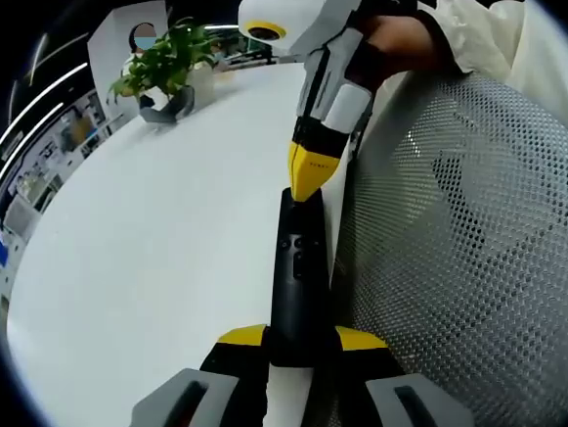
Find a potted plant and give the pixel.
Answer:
(161, 62)

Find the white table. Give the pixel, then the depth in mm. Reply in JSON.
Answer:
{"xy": [156, 236], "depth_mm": 195}

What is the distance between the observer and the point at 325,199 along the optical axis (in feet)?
0.647

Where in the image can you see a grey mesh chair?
(469, 246)

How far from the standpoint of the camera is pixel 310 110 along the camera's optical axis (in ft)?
0.458

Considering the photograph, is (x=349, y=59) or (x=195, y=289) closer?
(x=349, y=59)

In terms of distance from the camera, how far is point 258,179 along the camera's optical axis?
0.233 metres

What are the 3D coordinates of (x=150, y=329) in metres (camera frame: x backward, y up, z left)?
(-0.126, -0.094, 0.115)

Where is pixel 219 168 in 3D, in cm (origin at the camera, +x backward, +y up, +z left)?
(-26.2, 5.9, 8.6)

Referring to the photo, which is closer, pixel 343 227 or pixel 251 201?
pixel 343 227

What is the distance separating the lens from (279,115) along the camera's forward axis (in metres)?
0.373

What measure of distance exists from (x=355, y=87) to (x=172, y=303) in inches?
7.91

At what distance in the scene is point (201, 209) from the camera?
8.39 inches

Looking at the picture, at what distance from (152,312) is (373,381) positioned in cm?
17.2

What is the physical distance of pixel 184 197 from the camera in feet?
0.765

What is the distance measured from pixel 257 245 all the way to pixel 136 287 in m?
0.132

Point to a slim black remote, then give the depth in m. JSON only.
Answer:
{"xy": [298, 265], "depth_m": 0.126}

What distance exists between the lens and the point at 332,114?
0.356ft

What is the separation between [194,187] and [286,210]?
0.141 m

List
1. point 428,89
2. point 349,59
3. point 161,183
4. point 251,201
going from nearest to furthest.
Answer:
1. point 349,59
2. point 428,89
3. point 251,201
4. point 161,183

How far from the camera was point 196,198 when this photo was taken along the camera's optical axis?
22.8 cm
